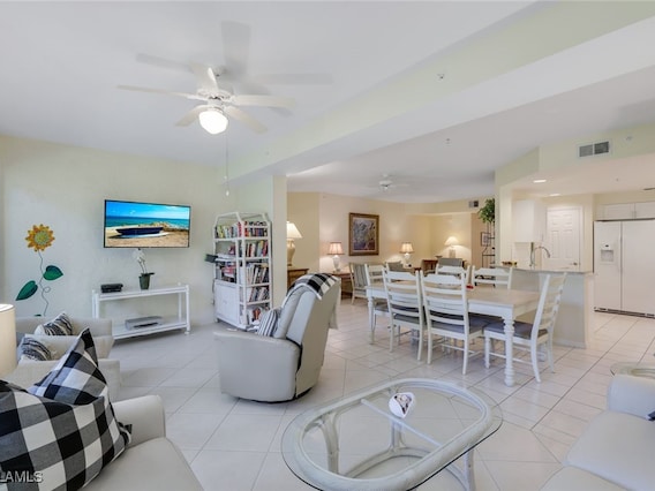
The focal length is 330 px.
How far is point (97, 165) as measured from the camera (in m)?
4.18

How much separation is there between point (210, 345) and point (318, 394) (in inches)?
75.5

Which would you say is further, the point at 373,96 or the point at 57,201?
the point at 57,201

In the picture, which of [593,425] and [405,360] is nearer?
[593,425]

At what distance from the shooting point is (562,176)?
14.1 feet

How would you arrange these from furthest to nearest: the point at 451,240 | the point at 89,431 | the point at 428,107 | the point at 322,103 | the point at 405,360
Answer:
the point at 451,240 > the point at 405,360 > the point at 322,103 > the point at 428,107 > the point at 89,431

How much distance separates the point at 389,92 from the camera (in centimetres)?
249

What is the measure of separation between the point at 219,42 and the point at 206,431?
2.49 metres

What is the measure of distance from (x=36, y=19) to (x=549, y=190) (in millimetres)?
6545

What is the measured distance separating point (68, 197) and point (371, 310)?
3.96m

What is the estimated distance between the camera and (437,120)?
249cm

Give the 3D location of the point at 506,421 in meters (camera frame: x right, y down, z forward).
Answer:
(1.25, 1.23, 2.26)

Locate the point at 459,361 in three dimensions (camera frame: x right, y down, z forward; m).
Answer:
(1.39, 1.22, 3.39)

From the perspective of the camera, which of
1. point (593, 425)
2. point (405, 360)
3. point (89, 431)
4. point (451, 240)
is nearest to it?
point (89, 431)

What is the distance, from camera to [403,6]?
66.0 inches

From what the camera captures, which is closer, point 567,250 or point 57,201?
point 57,201

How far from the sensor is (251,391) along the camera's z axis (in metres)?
2.47

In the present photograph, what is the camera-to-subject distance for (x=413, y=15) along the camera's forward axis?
5.71ft

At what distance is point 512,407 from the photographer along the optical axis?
2.45 metres

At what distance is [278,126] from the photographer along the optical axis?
3.39 metres

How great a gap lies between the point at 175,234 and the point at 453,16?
4123 mm

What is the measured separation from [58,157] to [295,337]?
12.3 ft

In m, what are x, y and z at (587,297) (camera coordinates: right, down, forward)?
(3.07, 0.62, 3.80)
